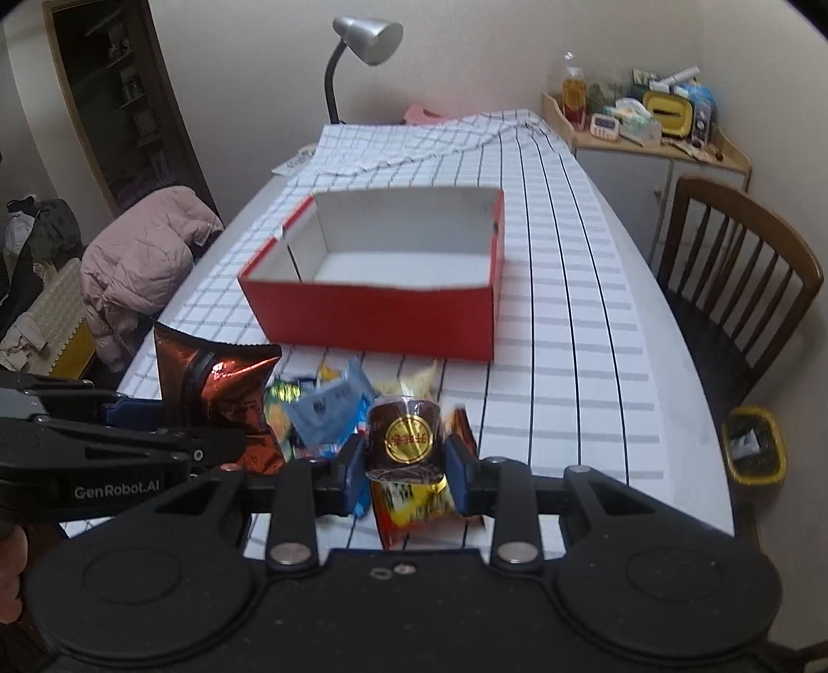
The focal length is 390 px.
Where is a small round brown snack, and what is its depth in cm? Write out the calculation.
Pixel: (403, 426)
Endpoints: (404, 397), (404, 482)
Size in pixels = 482 − 397 = 85 px
Real size ≈ 3.3 cm
Depth = focal length × real size / size in pixels = 390 × 3.3 / 85 = 15.1 cm
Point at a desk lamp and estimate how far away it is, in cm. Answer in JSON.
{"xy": [372, 38], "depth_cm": 67.9}
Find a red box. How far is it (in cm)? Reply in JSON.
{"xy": [366, 269], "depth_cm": 55.4}
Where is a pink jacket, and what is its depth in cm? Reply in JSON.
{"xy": [139, 260], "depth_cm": 94.7}
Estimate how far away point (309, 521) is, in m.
0.067
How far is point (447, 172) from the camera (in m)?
0.776
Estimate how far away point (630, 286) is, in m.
0.458
